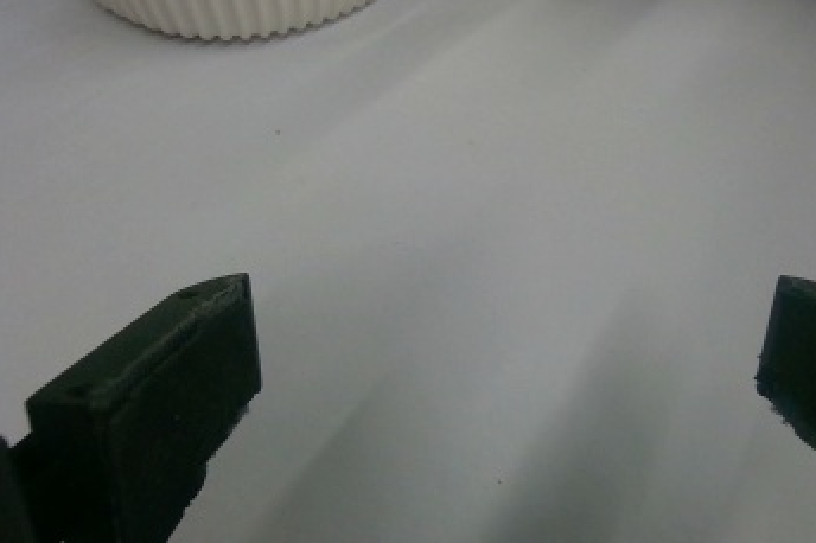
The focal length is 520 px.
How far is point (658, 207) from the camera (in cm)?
17.5
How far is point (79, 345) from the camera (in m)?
0.127
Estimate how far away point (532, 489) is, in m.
0.118
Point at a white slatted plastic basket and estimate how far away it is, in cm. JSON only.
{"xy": [245, 1], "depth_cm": 18.7}
